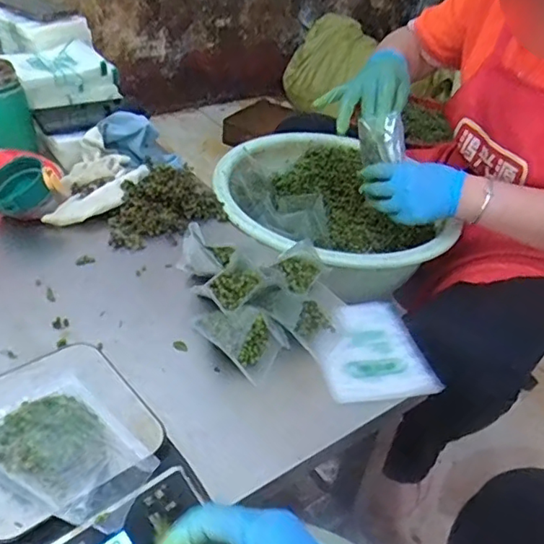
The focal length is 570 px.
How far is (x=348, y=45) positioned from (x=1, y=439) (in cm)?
214.9

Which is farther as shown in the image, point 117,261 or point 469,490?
point 469,490

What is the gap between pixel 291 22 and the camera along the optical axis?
2.174 meters

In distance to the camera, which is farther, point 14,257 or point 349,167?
point 349,167

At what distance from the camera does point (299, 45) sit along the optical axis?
2.242m

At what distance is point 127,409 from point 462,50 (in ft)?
2.537

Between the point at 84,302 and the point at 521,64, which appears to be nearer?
the point at 84,302

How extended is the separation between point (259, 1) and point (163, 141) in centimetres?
67.3

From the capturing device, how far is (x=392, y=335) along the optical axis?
64.6cm

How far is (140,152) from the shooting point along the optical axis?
2.735ft

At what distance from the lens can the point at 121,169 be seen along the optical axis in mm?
806

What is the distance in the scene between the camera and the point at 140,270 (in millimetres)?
708

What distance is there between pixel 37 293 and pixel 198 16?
5.276 feet

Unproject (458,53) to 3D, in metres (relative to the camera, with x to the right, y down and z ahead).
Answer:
(0.303, -0.355, 0.927)

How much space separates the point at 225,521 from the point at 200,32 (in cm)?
196.5

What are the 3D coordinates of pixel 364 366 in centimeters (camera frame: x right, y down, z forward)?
(9.8, 10.0, 60.4)

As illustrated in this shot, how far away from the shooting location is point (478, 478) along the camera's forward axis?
1037 mm

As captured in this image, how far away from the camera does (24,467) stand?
0.394 m

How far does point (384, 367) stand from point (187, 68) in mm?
1742

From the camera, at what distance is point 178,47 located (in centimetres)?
200.4

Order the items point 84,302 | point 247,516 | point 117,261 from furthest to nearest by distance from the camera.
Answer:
point 117,261
point 84,302
point 247,516

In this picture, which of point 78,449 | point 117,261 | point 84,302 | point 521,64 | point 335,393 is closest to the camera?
point 78,449

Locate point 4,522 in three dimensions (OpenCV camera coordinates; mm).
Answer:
(-183, 172, 391)
